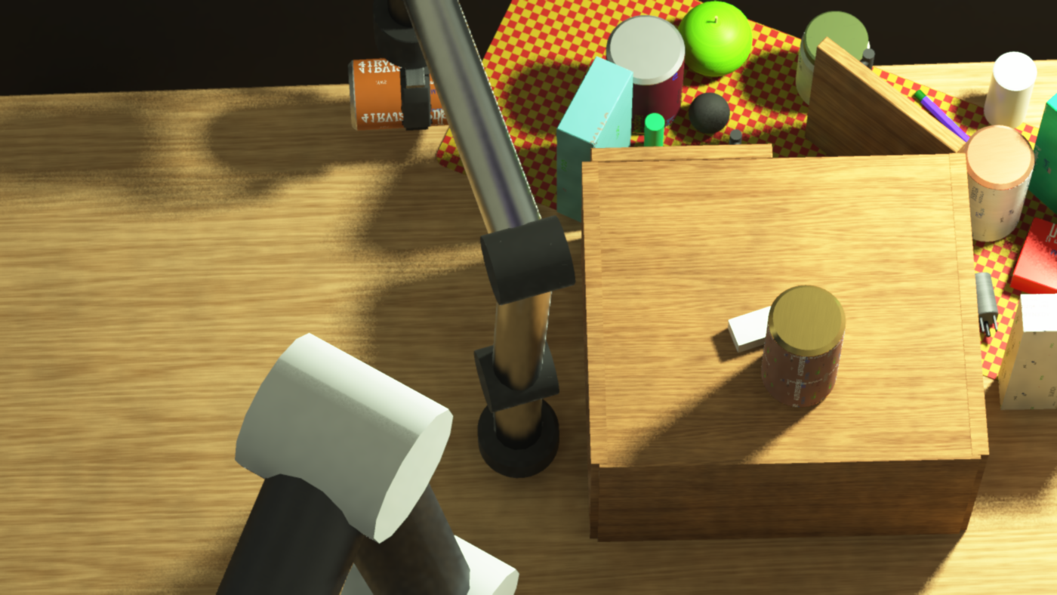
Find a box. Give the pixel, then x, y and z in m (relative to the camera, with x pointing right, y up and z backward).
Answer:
(591,128), at (0.057, 0.153, -3.251)

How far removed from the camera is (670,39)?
11.035 ft

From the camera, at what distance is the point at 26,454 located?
10.892 ft

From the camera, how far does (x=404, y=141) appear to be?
3448 mm

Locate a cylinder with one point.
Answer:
[1009, 90]

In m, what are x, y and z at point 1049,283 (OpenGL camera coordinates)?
(0.487, 0.013, -3.347)

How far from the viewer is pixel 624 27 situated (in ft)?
11.054

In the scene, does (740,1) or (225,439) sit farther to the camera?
(740,1)

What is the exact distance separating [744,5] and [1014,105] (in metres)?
0.674

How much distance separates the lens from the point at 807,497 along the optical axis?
3185mm

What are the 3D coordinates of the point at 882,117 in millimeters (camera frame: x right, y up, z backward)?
(324, 165, -3283)

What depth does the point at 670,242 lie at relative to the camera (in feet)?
10.474

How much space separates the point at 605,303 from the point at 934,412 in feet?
1.000

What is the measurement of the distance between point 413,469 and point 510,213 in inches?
15.34

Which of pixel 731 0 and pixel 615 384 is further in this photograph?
pixel 731 0

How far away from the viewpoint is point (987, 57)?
4.151 meters

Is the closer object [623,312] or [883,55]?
[623,312]

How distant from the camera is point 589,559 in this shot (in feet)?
10.737

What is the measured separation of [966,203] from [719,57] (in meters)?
0.333
